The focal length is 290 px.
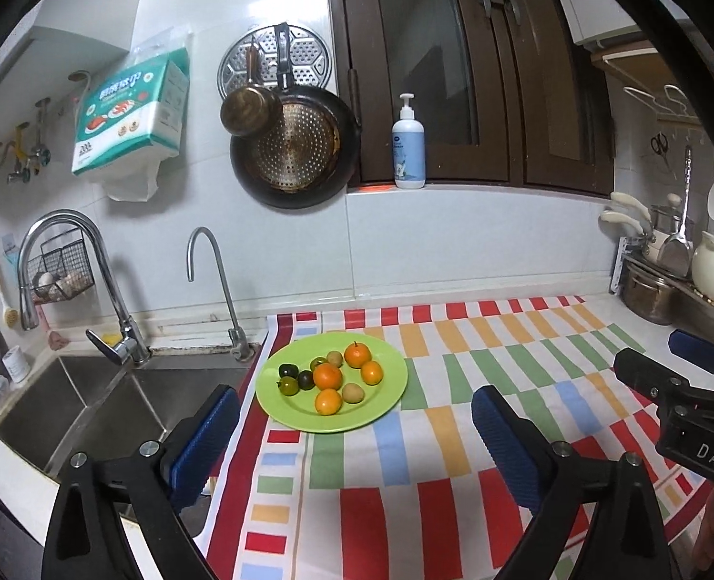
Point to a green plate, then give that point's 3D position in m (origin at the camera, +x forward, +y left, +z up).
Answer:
(388, 363), at (0.430, -0.047, -0.111)

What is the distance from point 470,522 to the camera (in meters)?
0.20

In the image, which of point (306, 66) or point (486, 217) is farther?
point (486, 217)

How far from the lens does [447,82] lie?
496mm

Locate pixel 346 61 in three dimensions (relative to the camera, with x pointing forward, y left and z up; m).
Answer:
(0.463, 0.020, 0.468)

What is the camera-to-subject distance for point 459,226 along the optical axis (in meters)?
0.55

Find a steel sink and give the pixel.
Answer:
(97, 411)

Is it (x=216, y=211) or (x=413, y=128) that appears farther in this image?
(x=216, y=211)

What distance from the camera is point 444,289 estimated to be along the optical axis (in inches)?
23.19

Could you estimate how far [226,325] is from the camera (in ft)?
1.91

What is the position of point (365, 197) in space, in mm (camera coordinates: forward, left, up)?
(516, -16, 170)

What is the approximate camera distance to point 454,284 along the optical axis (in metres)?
0.59

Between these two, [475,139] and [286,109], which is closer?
[286,109]

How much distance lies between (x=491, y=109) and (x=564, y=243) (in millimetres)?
352

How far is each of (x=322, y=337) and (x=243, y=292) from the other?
206 millimetres

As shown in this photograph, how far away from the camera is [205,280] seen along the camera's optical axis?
22.15 inches

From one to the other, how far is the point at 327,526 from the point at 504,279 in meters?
0.58

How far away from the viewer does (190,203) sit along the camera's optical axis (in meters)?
0.49

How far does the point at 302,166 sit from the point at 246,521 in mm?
498
